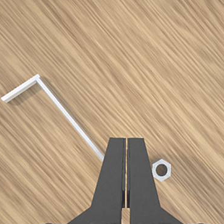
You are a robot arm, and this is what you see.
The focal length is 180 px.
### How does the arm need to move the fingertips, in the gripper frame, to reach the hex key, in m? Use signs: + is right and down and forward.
(-0.042, -0.017, 0.019)

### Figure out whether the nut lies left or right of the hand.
right

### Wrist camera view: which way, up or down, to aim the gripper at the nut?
down

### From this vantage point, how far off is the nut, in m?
0.122

